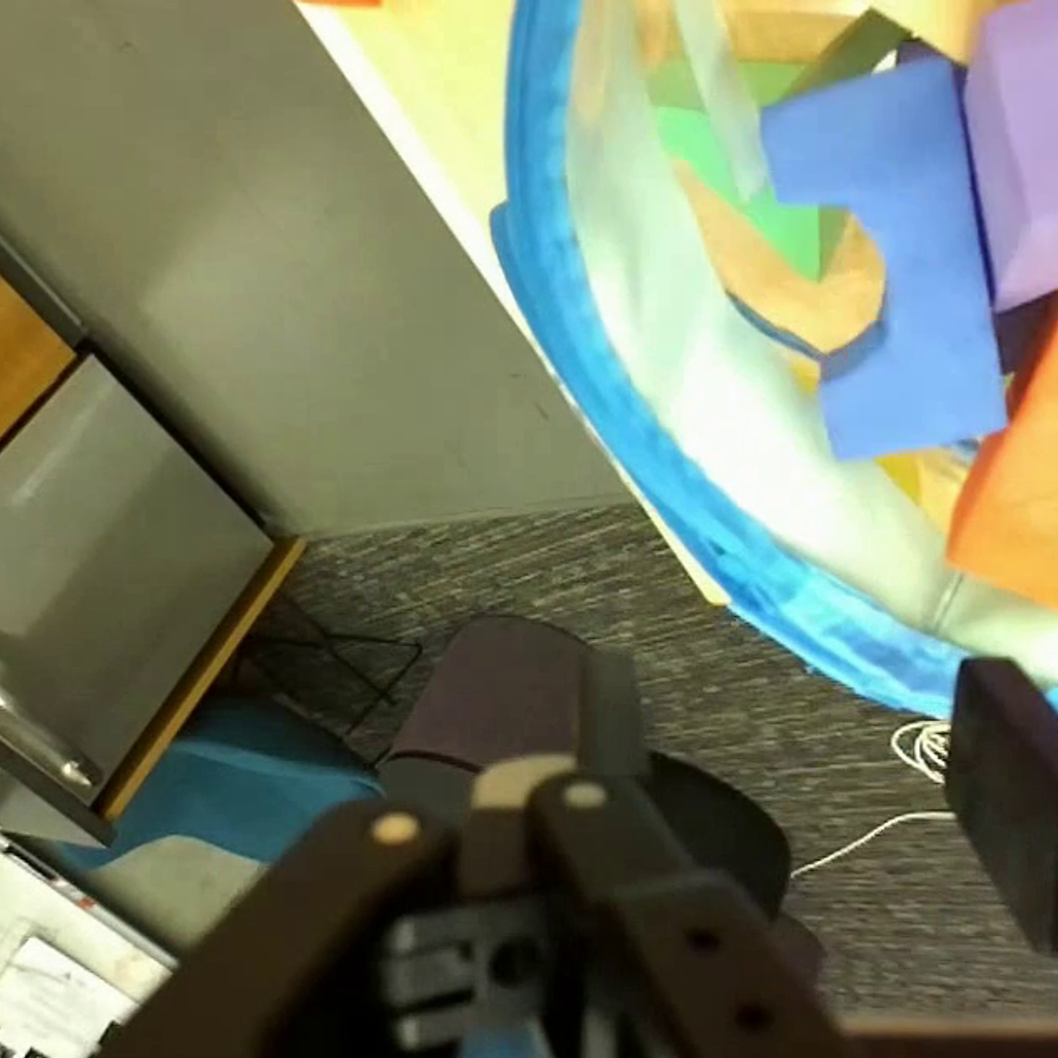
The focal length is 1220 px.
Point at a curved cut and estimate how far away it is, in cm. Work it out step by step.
Location: (945, 276)
Opposite edges: (857, 79), (918, 449)
Size in pixels = sqrt((918 - 857)**2 + (449 - 79)**2) = 375 px
Real size ~ 8.2 cm
Distance = focal length * real size / size in pixels = 1220 * 8.2 / 375 = 26.7 cm
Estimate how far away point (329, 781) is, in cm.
254.9
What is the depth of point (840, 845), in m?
2.574
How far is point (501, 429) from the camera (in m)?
2.071
